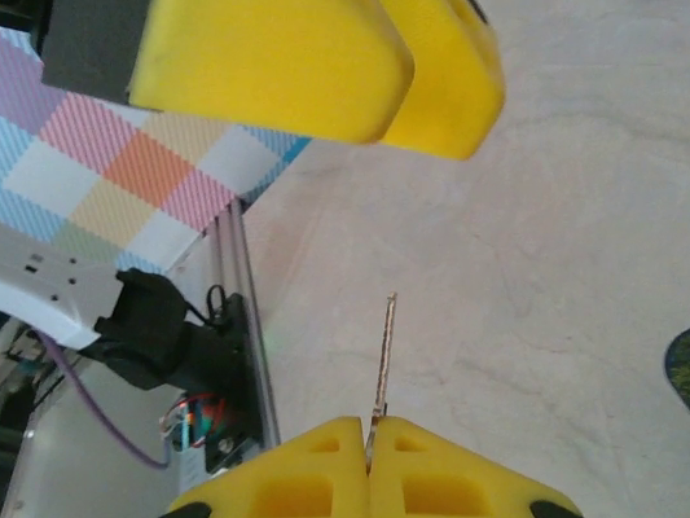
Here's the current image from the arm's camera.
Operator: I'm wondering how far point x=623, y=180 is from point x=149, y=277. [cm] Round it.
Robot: Around 38 centimetres, point to point.
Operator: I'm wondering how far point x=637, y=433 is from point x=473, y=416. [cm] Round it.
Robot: Around 9 centimetres, point to point.
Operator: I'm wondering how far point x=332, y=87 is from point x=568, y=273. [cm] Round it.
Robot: Around 28 centimetres, point to point.
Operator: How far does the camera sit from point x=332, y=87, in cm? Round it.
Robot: That's 7 centimetres.
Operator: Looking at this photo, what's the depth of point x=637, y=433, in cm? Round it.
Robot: 24 centimetres from the camera.
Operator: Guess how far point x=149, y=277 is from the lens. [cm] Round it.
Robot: It's about 46 centimetres away.
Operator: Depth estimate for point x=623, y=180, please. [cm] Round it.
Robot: Estimated at 31 centimetres.
